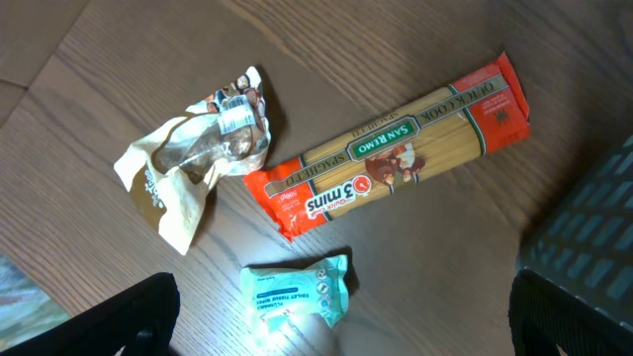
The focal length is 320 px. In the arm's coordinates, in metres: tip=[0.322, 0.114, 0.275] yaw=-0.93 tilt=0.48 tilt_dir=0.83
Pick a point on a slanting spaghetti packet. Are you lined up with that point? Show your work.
Slanting spaghetti packet: pixel (465, 122)
Spot straight below the gripper: (340, 213)
Error right in the picture ~ 0.130 m
Error up in the picture ~ 0.099 m
Picture right, in the arm's axes = (cos(yaw), sin(yaw)) = (cos(-0.93), sin(-0.93)) = (0.598, -0.802)
Picture up, in the arm's axes = (-sin(yaw), cos(yaw)) = (0.802, 0.598)
Move = error right * picture right + error up * picture up = 0.130 * (0.598, -0.802) + 0.099 * (0.802, 0.598) = (0.157, -0.045) m
Goal = tip + move = (0.322, 0.114) + (0.157, -0.045) = (0.479, 0.069) m
Distance to move = sqrt(0.157**2 + (-0.045)**2) = 0.163 m
Lined up (within 0.02 m)? 0.163 >= 0.02, so no
